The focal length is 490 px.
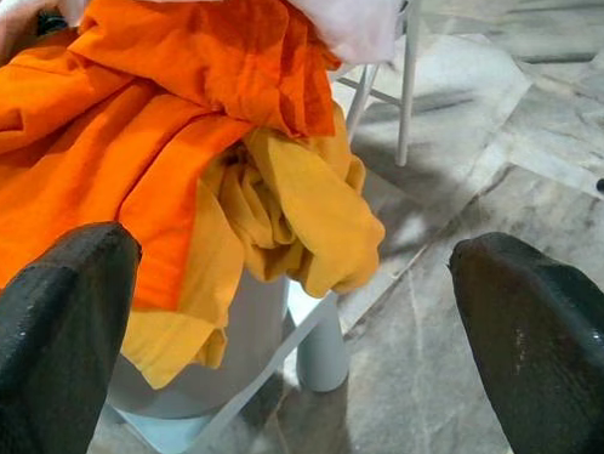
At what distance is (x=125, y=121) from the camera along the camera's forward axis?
0.25 metres

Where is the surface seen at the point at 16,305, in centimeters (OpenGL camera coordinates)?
(-3.9, -1.1, -6.4)

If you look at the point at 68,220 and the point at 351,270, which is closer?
the point at 68,220

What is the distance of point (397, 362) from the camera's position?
2.797 ft

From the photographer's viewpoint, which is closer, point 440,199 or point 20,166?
point 20,166

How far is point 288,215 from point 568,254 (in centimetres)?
93.0

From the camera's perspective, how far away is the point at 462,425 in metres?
0.78

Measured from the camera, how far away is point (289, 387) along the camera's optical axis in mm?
817

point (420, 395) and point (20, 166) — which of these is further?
point (420, 395)

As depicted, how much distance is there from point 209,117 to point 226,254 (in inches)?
2.71

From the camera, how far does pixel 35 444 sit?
6.1 cm

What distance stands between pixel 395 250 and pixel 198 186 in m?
0.82

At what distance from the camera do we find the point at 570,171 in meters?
1.17

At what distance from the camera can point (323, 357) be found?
0.74 metres

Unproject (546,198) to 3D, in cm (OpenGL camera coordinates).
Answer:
(53.6, 6.1, -111.1)

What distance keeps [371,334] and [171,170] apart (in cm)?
72.3

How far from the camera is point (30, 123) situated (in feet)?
0.75
